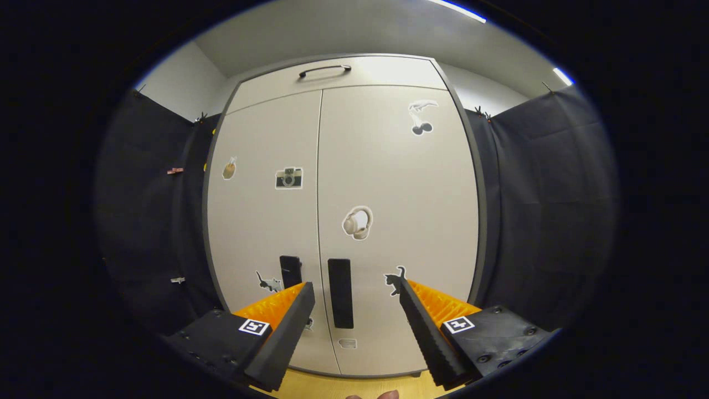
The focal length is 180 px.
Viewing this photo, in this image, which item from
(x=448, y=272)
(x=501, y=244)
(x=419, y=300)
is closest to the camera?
(x=419, y=300)

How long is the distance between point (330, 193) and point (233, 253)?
24.7cm

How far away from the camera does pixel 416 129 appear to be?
0.261 metres

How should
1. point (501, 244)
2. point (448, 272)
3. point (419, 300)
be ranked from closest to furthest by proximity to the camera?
1. point (419, 300)
2. point (448, 272)
3. point (501, 244)

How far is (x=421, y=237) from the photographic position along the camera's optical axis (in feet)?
0.814

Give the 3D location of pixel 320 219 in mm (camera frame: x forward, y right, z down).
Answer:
(268, -54, 27)

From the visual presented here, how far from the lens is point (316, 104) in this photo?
28.8cm

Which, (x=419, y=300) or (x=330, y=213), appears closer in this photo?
(x=419, y=300)

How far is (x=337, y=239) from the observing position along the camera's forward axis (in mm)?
262

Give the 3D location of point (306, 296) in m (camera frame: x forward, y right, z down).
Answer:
(0.128, -0.042, 0.090)

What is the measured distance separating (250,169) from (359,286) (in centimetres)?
30.4

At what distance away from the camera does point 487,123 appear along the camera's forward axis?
69.7cm

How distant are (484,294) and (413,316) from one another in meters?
0.869

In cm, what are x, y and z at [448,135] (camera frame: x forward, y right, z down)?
(25.4, 15.9, -13.2)

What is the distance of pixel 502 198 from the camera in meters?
0.622

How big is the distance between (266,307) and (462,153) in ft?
1.108

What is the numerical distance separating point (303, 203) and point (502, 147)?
97.0 centimetres

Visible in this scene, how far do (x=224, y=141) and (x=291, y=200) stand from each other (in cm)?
25.2

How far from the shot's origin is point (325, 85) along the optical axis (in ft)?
0.954

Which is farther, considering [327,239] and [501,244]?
[501,244]

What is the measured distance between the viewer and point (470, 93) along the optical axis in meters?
1.022

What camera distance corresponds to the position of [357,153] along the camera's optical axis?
0.883 ft

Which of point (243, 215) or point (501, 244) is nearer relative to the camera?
point (243, 215)
